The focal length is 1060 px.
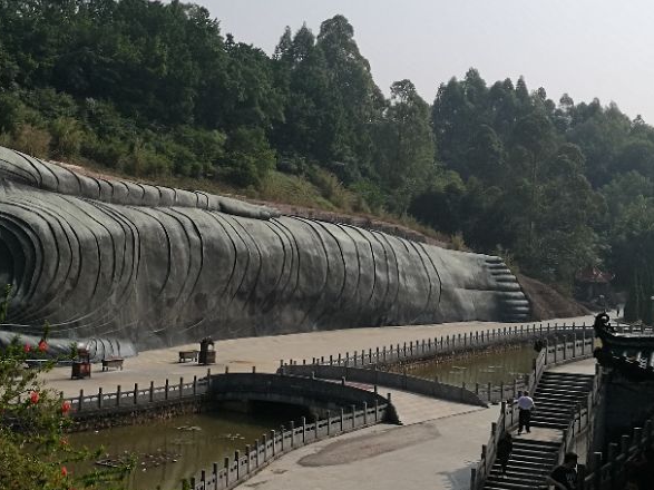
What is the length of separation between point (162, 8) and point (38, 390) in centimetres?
4571

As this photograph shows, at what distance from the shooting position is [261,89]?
171ft

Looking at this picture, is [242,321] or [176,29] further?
[176,29]

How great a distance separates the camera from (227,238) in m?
28.8

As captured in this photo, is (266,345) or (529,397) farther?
(266,345)

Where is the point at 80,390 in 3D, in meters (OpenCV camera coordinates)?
(-4.89, 2.89, 20.70)

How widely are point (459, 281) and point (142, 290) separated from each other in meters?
15.5

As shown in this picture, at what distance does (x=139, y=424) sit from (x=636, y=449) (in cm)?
1021

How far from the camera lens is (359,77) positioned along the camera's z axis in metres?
68.2

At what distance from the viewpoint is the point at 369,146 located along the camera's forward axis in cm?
5933

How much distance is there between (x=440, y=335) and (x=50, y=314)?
50.1 ft

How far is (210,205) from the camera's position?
29.7 meters

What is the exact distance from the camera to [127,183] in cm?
2739

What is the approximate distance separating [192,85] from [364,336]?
62.5ft

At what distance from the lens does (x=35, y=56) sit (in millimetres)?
43022

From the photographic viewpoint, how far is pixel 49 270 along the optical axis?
23.1m

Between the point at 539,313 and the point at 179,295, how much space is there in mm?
20708

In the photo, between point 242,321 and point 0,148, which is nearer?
point 0,148

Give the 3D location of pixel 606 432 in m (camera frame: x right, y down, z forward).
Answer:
(4.55, 3.09, 18.11)

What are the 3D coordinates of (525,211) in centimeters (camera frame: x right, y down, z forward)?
(940, -163, 5242)

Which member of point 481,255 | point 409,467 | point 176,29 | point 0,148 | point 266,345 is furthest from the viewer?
point 176,29

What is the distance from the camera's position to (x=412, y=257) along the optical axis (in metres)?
36.4

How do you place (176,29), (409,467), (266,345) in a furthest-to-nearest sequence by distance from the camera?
1. (176,29)
2. (266,345)
3. (409,467)
